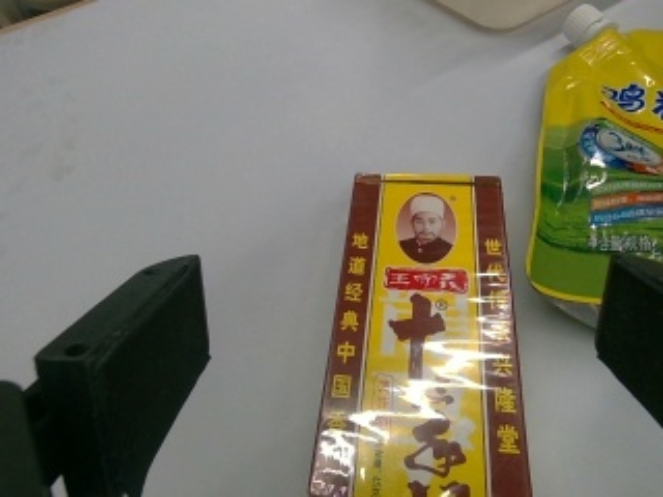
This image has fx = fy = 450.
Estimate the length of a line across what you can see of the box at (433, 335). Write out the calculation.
Actual size ≈ 5.7 cm
Opposite edges: (332, 335), (514, 335)
Apparent size = 514 − 332 = 182 px
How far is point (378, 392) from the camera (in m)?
0.13
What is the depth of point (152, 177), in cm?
22.6
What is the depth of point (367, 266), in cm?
15.8
